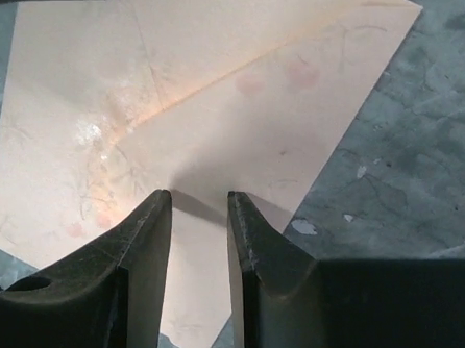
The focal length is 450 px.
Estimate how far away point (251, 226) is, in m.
0.107
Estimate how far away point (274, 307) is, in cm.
4.3
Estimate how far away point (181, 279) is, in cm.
17.9
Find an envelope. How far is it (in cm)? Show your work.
Pixel: (188, 83)
Edges: (16, 24), (310, 182)
Apparent size = sqrt((310 - 16)^2 + (182 - 24)^2) = 334 px
Real size ≈ 11.1 cm
Depth = focal length * real size / apparent size = 450 * 11.1 / 334 = 15.0 cm
